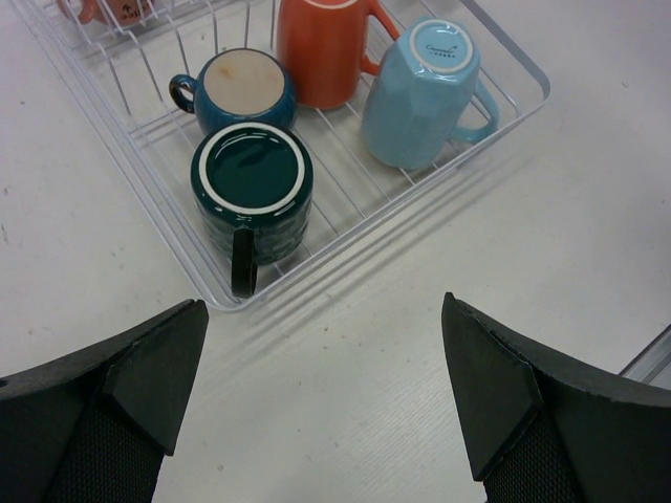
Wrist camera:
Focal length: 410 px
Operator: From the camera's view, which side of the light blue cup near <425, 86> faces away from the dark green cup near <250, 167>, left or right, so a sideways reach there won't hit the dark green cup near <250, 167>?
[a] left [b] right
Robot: [b]
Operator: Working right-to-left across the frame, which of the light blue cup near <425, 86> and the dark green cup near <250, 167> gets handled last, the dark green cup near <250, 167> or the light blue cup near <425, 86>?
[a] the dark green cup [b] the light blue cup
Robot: [a]
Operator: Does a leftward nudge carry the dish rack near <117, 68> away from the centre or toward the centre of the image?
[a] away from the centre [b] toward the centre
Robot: [a]
